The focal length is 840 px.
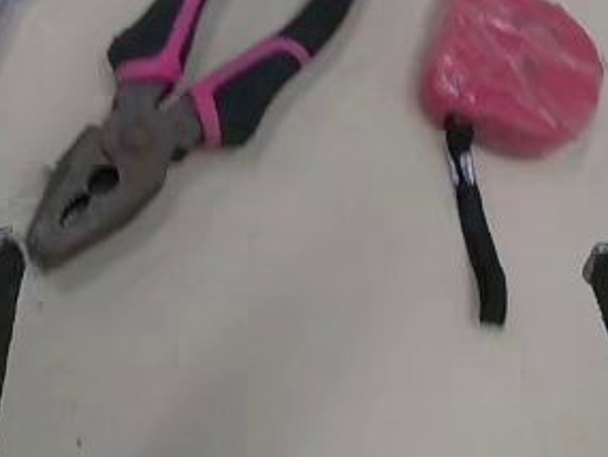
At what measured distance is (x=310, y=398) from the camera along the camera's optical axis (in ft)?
0.729

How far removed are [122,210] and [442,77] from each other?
0.365 ft

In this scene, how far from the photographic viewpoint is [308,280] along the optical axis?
0.775 ft

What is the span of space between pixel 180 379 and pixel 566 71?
16.0 centimetres

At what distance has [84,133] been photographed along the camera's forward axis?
22.1 cm

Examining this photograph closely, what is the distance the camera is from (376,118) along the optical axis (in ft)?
0.874

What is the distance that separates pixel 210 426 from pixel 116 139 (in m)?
0.079

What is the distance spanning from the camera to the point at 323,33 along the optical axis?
10.10 inches

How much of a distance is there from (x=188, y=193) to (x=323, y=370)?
6.2 centimetres

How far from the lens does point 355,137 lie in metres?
0.261

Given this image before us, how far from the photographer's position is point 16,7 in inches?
9.59

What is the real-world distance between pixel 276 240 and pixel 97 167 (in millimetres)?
55

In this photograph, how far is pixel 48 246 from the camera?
206mm

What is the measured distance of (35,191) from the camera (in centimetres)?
22.3

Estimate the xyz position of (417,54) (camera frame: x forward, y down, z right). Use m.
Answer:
(0.282, -0.059, 0.038)

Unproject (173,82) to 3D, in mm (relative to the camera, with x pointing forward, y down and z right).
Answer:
(233, -42, -37)

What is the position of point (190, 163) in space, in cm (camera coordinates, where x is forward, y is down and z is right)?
(23.9, -1.9, -3.3)

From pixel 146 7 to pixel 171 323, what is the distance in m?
0.103
